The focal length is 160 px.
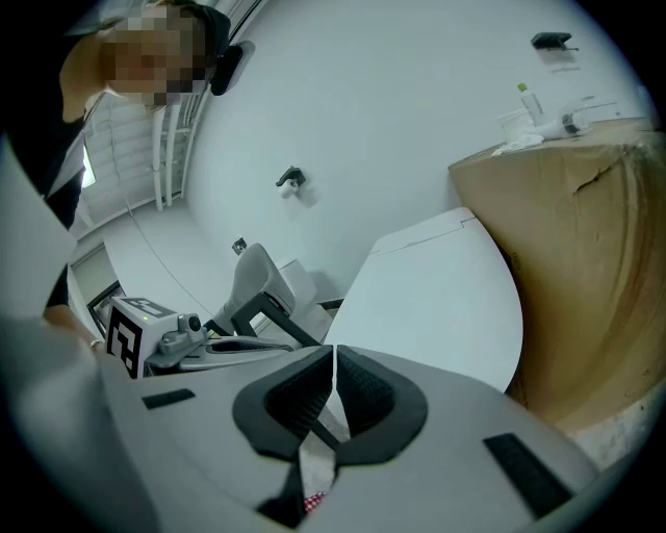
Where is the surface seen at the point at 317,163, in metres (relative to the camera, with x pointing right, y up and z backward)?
(-0.102, 0.611, -0.832)

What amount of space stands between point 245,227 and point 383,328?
166.7 centimetres

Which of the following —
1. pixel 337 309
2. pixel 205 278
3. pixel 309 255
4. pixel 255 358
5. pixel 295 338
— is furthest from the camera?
pixel 205 278

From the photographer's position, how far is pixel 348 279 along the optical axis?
1.192 meters

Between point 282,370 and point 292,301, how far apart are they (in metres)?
0.420

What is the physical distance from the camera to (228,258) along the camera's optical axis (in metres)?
2.061

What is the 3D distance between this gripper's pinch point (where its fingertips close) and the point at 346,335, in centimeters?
22.0

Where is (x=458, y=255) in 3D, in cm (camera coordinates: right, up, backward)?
(27.6, 2.5, -29.8)

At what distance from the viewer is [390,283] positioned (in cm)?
37.2

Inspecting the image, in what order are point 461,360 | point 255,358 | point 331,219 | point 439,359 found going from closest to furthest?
point 255,358 → point 461,360 → point 439,359 → point 331,219

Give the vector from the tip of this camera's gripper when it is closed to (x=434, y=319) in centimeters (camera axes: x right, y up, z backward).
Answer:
(16.4, -3.0, -11.1)

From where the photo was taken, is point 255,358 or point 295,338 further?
point 295,338

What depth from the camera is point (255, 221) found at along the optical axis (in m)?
1.346

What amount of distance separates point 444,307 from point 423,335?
6.2 centimetres

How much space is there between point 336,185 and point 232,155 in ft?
3.505

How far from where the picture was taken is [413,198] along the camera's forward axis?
707 millimetres

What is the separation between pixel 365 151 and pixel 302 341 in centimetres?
88.9

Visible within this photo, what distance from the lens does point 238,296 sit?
0.660 m

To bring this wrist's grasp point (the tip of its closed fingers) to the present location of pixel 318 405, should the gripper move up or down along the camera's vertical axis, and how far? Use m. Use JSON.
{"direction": "down", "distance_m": 0.032}

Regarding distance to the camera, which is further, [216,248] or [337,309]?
[216,248]

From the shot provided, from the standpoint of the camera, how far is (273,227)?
127.8 cm

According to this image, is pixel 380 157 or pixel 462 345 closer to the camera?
pixel 462 345

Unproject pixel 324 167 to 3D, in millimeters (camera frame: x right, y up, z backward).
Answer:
(-64, 585, -829)

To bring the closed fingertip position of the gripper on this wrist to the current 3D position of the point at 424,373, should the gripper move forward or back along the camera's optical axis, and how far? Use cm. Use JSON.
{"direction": "back", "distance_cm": 4.8}

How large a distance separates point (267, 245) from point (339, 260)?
2.511ft

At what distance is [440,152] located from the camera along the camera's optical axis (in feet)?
1.763

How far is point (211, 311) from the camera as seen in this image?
1972 millimetres
